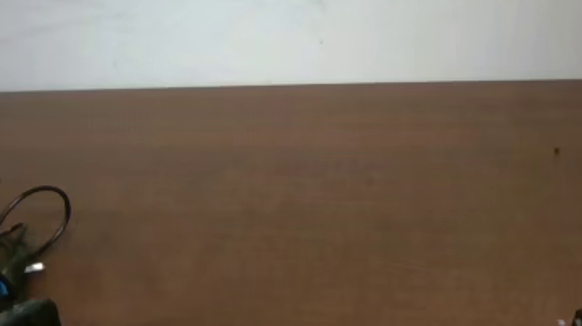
* **farther from viewpoint the spot at pixel (152, 200) vs the spot at pixel (387, 265):** The spot at pixel (152, 200)
* **depth at the spot at pixel (31, 26):** 66.2 centimetres
* **estimated depth of the spot at pixel (54, 320):** 9.7 centimetres
* **the spot at pixel (81, 117) distance from viewpoint:** 61.8 centimetres
* **viewer distance to the spot at pixel (299, 136):** 52.6 centimetres
* **the spot at pixel (280, 323) to the spot at pixel (387, 265) dist:** 8.3 centimetres
